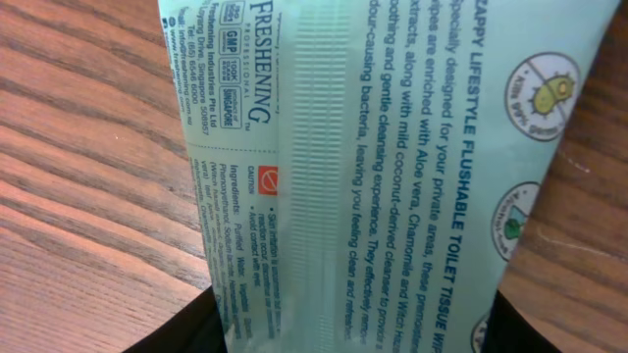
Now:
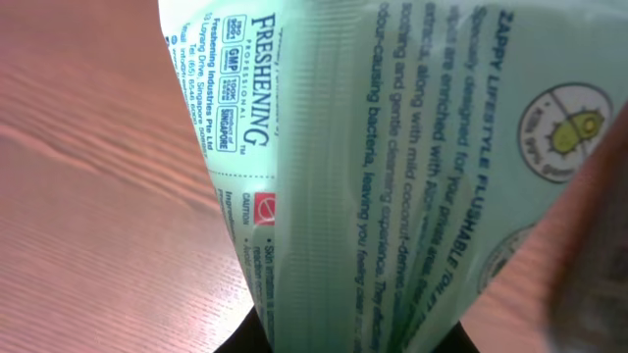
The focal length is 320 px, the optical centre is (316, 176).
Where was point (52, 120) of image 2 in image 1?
out of view
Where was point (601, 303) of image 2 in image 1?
out of view
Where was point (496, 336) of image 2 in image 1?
out of view
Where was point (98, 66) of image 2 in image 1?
out of view
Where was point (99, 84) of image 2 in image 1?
out of view
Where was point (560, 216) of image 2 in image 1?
out of view
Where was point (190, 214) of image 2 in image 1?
[45, 264]
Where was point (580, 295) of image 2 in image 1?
out of view
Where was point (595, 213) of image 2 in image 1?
out of view
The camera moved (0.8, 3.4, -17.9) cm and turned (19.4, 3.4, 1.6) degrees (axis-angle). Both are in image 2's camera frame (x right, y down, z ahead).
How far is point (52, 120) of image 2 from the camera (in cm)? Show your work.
In image 1: out of view, so can't triangulate
Depth ≈ 26.1 cm
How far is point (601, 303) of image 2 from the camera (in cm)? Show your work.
In image 1: out of view, so can't triangulate
Depth ≈ 21.3 cm
